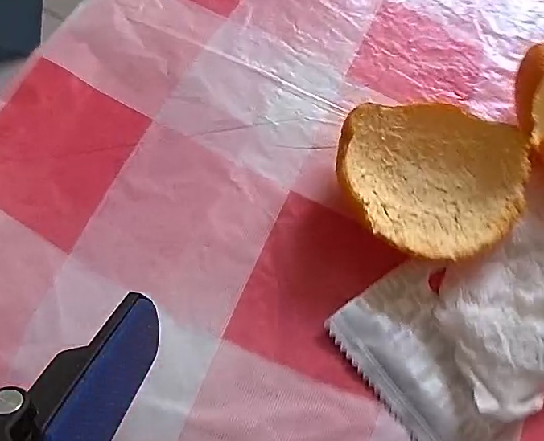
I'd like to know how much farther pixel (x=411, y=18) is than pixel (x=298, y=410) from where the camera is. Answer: ~6.5 centimeters
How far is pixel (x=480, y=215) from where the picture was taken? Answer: ~16.2 centimeters
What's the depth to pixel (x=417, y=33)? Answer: ~20.8 centimeters
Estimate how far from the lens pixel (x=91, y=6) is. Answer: ~18.5 centimeters
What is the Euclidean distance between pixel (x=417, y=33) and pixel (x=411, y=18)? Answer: ~0.9 centimeters
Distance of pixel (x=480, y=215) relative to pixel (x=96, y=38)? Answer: ~16.1 centimeters
